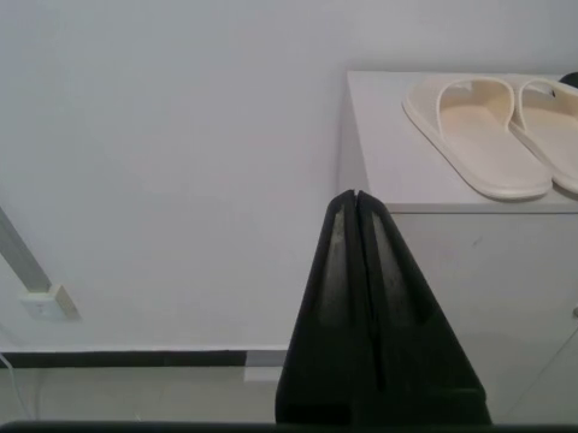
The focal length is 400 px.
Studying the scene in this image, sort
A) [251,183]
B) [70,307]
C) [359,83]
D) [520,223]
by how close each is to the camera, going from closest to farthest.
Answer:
[520,223] → [359,83] → [251,183] → [70,307]

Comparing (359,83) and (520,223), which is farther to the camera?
(359,83)

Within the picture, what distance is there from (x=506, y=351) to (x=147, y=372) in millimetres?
911

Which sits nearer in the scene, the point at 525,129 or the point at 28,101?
the point at 525,129

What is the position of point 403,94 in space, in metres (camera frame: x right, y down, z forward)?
(0.148, -0.158, 0.495)

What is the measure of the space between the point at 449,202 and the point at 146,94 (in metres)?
0.481

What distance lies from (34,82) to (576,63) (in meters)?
0.817

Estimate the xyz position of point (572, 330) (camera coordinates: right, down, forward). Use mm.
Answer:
(361, 145, 461)

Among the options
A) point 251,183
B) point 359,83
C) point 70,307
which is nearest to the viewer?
point 359,83

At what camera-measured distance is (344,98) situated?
0.562 m

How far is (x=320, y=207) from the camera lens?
720 mm

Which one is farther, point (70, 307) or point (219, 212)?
point (70, 307)

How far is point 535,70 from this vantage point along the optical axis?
57.1cm

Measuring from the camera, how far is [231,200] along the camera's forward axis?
2.381 feet

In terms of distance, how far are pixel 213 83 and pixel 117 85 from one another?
141 mm

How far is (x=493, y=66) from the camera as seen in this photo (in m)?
0.566

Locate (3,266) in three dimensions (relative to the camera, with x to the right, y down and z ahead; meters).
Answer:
(-0.580, 0.102, 0.836)

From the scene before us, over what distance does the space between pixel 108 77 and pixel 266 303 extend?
561 mm

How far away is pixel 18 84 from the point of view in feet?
1.974

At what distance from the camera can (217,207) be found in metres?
0.736

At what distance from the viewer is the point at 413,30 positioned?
21.37 inches

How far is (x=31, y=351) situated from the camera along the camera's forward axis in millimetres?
1037

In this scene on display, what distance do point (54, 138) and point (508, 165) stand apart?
0.660 metres
